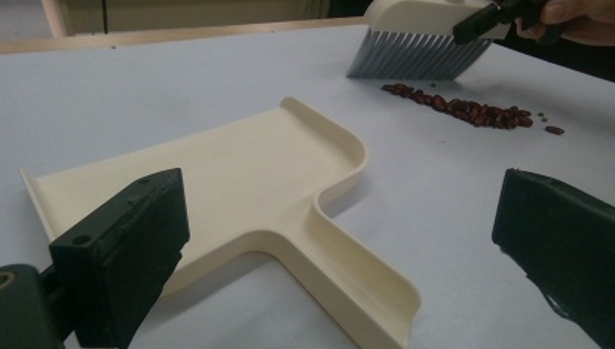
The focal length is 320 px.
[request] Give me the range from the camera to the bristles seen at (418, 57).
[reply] 34.3 cm
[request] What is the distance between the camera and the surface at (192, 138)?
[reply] 21.7 cm
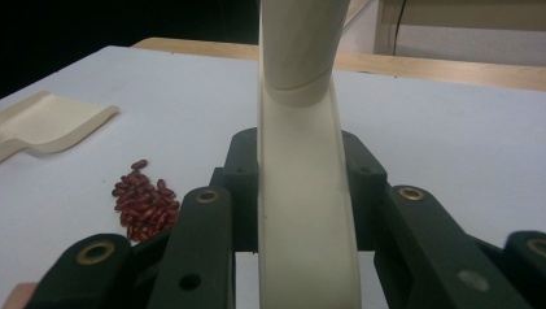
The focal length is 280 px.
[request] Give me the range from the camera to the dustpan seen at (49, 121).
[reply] 39.9 cm
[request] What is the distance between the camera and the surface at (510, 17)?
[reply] 112.8 cm
